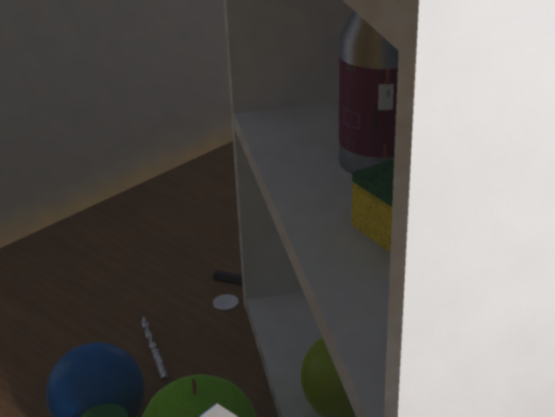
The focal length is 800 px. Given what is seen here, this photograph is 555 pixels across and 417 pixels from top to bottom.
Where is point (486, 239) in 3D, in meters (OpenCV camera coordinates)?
(0.065, 0.010, 0.247)

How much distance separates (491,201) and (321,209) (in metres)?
0.231

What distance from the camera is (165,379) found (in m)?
0.617

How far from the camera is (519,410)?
0.942 feet

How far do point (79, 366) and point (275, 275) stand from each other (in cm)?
19.8

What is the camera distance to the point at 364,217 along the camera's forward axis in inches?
17.09

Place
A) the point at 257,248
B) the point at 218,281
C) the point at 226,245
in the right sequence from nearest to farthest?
the point at 257,248
the point at 218,281
the point at 226,245

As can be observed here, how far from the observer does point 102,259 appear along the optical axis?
0.776 m

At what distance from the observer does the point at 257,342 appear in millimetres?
644

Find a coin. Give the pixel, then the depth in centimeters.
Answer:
(225, 302), 70.2 centimeters

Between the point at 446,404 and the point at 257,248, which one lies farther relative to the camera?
the point at 257,248

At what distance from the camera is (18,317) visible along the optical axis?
69.8 cm

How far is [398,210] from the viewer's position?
24.5 cm

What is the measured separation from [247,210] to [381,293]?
264 millimetres

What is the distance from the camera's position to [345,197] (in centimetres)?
48.1

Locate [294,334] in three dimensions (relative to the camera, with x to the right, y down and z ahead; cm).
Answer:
(1.4, 10.1, 64.1)

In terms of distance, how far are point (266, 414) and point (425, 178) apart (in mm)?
388

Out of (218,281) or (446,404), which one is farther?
(218,281)
